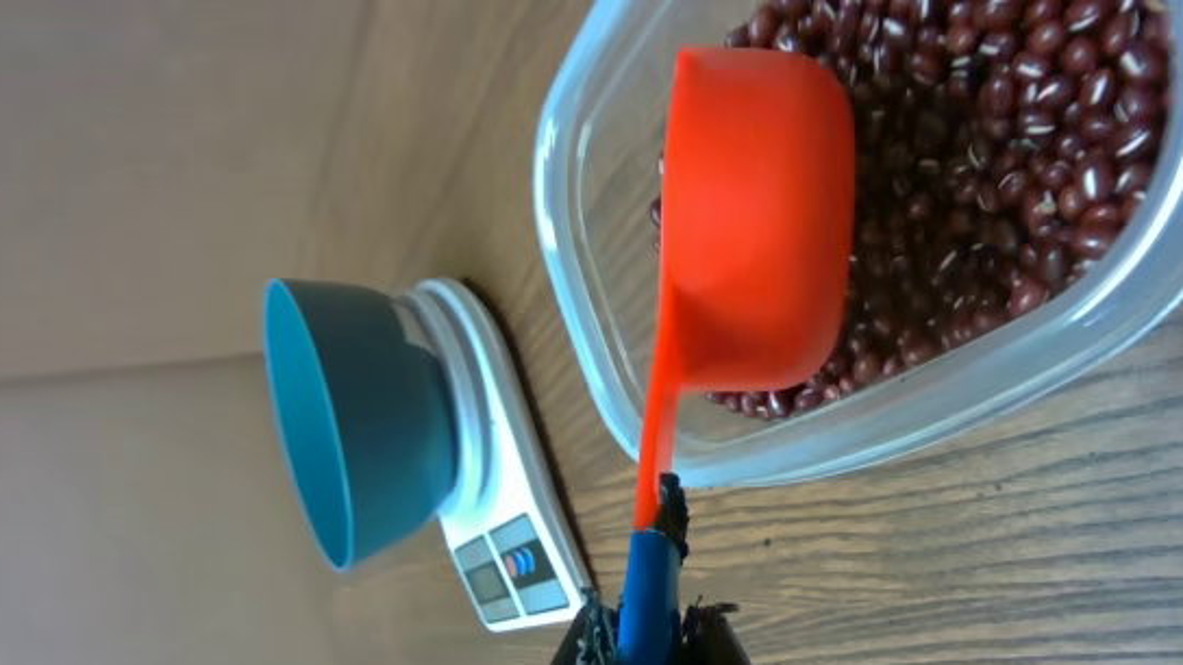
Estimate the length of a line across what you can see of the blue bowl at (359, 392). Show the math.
True size ≈ 13.7 cm
Opposite edges: (331, 284), (395, 539)
Size in the image = sqrt((395 - 331)^2 + (539 - 284)^2) = 263 px
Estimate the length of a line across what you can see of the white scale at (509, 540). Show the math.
True size ≈ 20.9 cm
Opposite edges: (420, 284), (540, 624)
Size in the image = sqrt((540 - 420)^2 + (624 - 284)^2) = 361 px
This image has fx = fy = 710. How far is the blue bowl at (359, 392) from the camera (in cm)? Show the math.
Depth = focal length * true size / size in the image = 710 * 13.7 / 263 = 37.0 cm
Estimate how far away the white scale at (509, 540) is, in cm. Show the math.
Depth = focal length * true size / size in the image = 710 * 20.9 / 361 = 41.1 cm
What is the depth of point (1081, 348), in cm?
10.3
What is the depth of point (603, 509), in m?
0.36
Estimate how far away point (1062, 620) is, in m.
0.18
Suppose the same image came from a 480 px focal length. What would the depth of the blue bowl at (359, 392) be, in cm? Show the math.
Depth = focal length * true size / size in the image = 480 * 13.7 / 263 = 25.0 cm
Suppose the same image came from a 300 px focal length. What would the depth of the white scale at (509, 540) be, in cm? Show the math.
Depth = focal length * true size / size in the image = 300 * 20.9 / 361 = 17.4 cm
